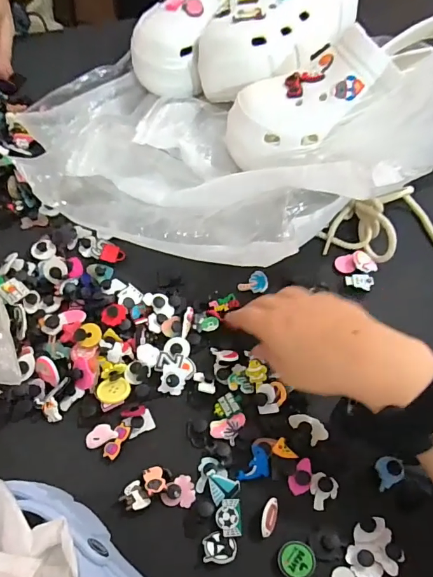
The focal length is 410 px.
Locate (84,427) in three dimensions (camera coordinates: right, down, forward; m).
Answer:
(-0.117, 0.124, 0.343)

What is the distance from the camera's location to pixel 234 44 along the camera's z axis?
54.1 cm

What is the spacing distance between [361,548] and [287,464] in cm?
8.0

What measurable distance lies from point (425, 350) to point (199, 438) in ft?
0.606

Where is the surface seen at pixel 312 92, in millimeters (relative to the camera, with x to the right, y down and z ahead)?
(92, -180, 462)

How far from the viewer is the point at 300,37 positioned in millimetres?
558

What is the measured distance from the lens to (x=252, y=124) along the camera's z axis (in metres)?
0.477

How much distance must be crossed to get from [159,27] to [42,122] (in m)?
0.180

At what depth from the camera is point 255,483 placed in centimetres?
30.7

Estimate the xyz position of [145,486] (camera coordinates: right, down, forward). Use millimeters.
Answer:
(-56, 157, 298)

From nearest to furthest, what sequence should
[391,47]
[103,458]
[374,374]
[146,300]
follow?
[374,374]
[103,458]
[146,300]
[391,47]

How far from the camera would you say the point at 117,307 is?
0.398m

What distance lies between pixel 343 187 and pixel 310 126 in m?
0.097

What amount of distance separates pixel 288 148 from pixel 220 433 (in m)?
0.301

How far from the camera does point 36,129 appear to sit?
0.574 metres

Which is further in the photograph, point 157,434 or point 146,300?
point 146,300

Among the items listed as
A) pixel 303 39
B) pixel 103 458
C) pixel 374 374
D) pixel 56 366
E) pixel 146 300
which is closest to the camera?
pixel 374 374

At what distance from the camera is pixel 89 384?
1.179ft

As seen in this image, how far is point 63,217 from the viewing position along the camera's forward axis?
0.491 m

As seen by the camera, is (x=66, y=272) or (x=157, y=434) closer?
(x=157, y=434)

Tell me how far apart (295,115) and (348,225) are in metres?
0.120

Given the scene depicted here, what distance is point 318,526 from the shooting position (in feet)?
0.939
